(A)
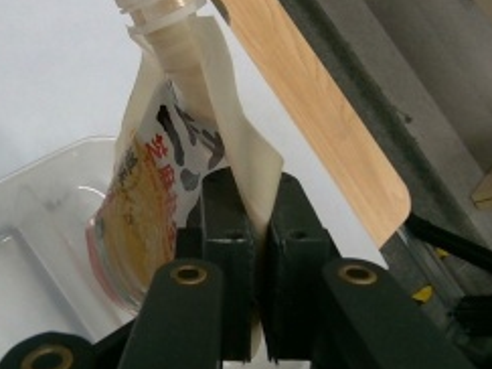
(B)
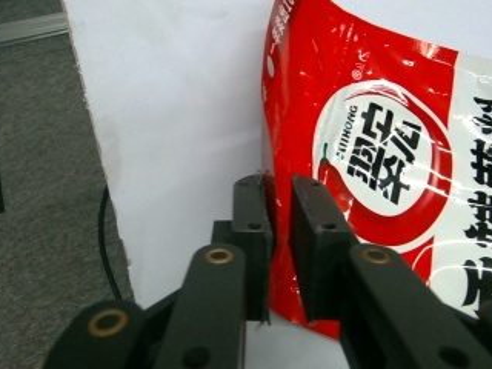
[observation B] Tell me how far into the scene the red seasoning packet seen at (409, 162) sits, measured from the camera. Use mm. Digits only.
146
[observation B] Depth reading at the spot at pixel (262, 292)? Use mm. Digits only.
82
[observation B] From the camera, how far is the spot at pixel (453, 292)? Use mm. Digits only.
121
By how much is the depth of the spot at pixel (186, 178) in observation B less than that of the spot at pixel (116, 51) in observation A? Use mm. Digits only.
146
